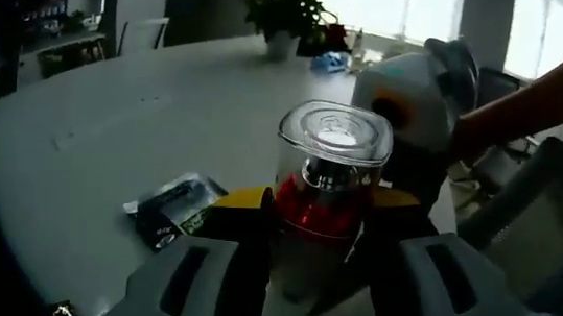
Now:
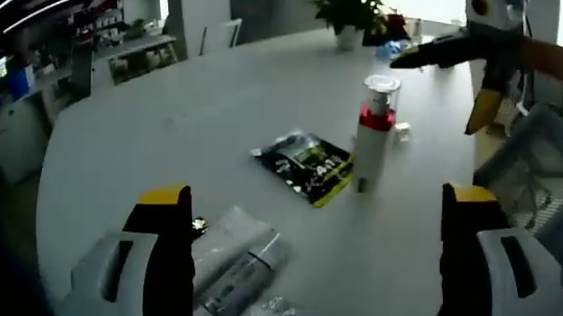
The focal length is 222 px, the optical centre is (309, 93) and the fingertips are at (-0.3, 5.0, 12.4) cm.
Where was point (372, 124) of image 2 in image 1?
[308, 224]
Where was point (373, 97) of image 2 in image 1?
[305, 163]
